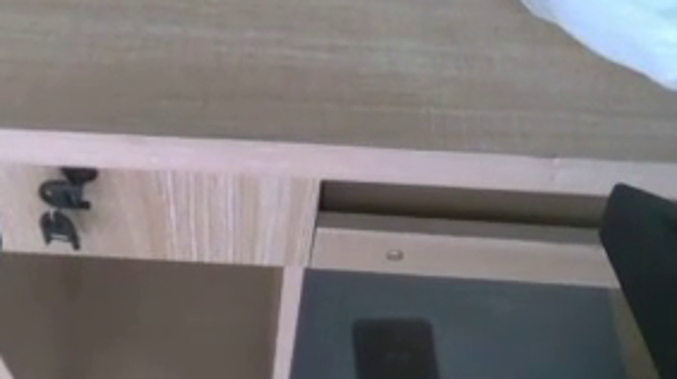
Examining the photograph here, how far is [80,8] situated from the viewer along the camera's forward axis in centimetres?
46.2

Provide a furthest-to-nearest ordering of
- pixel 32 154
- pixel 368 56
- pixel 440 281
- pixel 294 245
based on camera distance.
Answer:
pixel 440 281, pixel 294 245, pixel 368 56, pixel 32 154

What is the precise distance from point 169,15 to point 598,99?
24.5 centimetres

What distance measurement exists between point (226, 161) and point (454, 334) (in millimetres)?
788

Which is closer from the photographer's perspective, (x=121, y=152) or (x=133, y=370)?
(x=121, y=152)

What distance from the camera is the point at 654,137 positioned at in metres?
0.451

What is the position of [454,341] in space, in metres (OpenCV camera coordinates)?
(0.158, 0.217, 1.138)

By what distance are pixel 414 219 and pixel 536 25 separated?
0.442 feet

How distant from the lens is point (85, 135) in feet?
1.329

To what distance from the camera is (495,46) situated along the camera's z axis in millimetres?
480

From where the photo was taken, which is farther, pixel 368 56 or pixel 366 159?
pixel 368 56

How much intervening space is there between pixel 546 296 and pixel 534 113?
817 millimetres

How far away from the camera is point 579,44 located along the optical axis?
1.604 ft

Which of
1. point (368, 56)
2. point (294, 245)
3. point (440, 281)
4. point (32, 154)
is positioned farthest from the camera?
point (440, 281)

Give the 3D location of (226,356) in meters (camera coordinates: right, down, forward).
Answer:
(-0.142, 0.212, 0.979)

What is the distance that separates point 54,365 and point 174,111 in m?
0.584

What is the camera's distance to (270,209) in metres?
0.484

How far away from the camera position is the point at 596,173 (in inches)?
17.35

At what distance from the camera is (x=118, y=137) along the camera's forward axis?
0.408 meters

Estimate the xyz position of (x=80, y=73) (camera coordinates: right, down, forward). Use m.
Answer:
(-0.143, -0.064, 0.431)

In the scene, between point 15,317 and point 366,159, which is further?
point 15,317

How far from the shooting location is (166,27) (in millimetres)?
460

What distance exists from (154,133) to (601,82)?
0.249m
